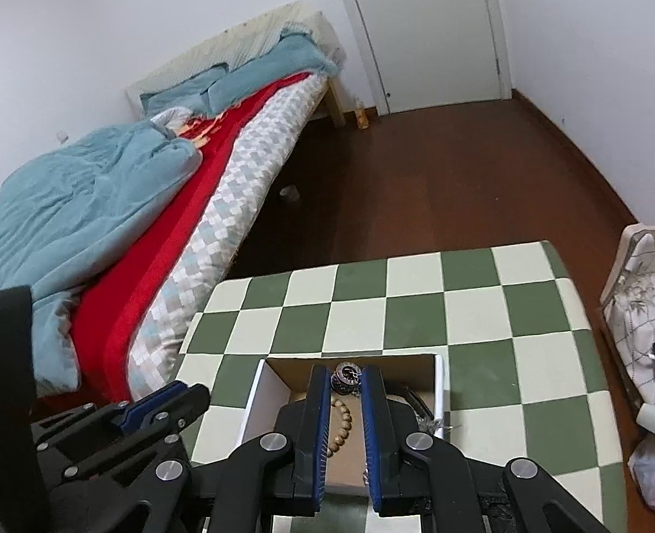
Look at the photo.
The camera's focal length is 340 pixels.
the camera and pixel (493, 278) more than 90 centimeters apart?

Nope.

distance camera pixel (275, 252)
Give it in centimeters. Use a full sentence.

Measured from the camera, pixel (275, 252) is 138.9 centimeters away.

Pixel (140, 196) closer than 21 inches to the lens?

Nope.

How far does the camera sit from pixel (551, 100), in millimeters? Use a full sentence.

From where the picture was taken, pixel (551, 100) is about 1319 millimeters away.

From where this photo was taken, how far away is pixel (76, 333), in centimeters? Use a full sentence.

Looking through the camera, pixel (76, 333) is about 53.9 centimeters away.

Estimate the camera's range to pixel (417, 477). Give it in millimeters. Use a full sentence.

The depth of pixel (417, 477) is 63 millimeters.

